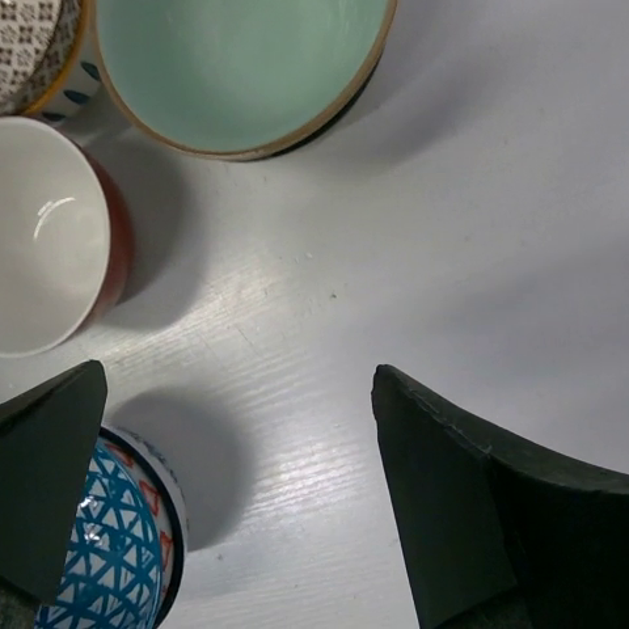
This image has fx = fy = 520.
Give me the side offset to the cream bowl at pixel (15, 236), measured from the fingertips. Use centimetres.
left by 13.3
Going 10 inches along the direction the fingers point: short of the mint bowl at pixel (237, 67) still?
no
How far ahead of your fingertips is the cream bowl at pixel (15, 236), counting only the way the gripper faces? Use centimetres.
14.0
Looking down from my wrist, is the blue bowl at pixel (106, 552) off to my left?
yes
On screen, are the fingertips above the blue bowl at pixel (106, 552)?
yes
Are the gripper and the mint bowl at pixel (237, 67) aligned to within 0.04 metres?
yes
